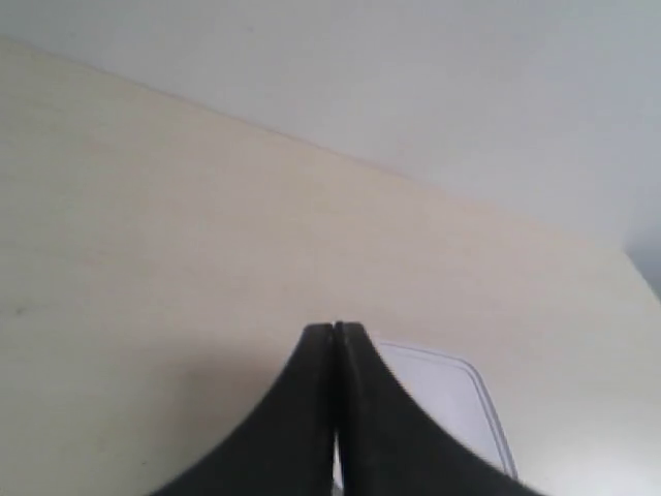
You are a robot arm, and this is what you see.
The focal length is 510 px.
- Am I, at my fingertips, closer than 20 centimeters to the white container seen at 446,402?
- Nope
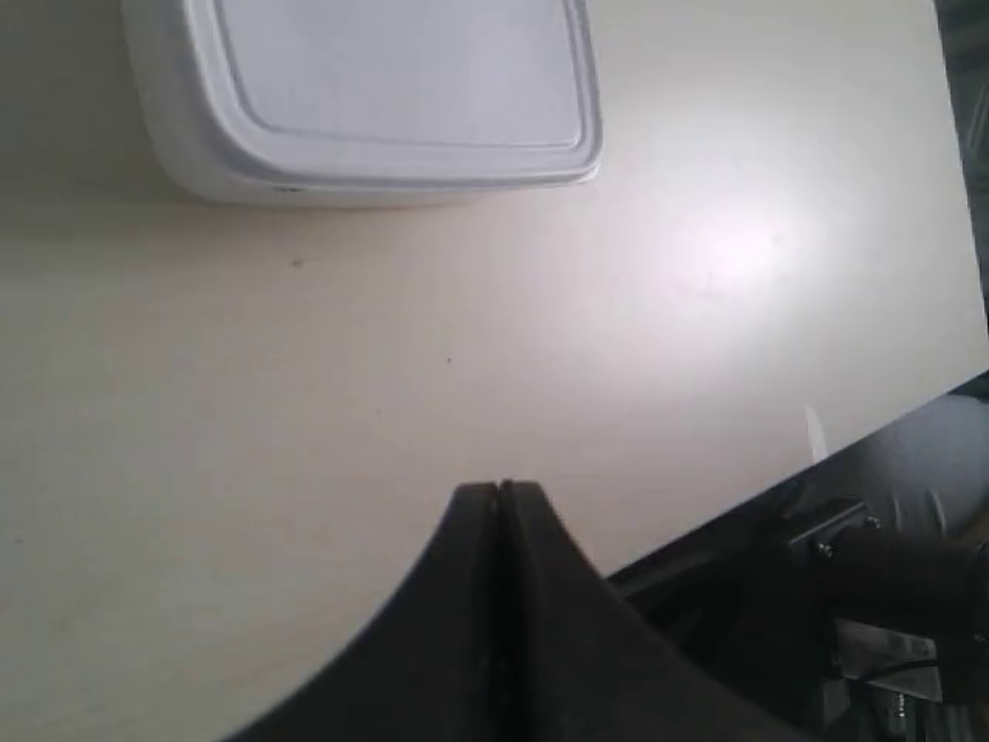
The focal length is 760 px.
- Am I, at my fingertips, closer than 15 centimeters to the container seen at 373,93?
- Nope
